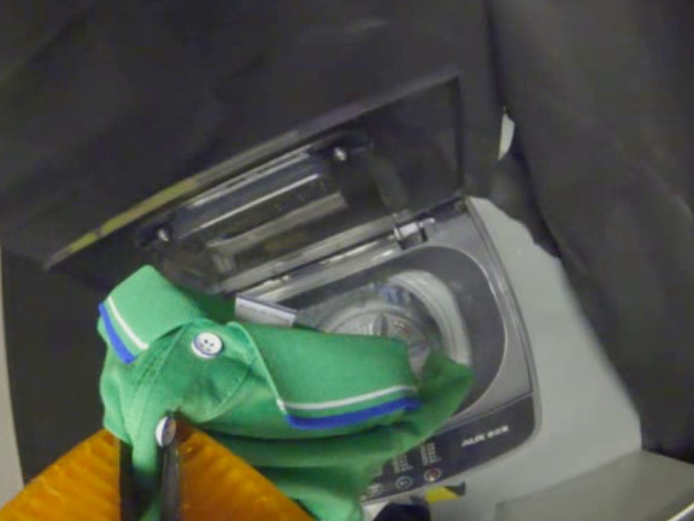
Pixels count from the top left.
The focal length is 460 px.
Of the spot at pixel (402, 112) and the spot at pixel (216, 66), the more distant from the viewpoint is the spot at pixel (216, 66).
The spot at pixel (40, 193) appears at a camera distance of 0.647 metres.
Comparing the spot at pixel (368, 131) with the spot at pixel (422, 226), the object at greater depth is the spot at pixel (422, 226).
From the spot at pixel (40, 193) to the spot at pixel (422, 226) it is 0.628 metres.
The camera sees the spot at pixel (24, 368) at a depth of 0.288 metres.
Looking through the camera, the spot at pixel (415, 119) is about 0.332 metres away.
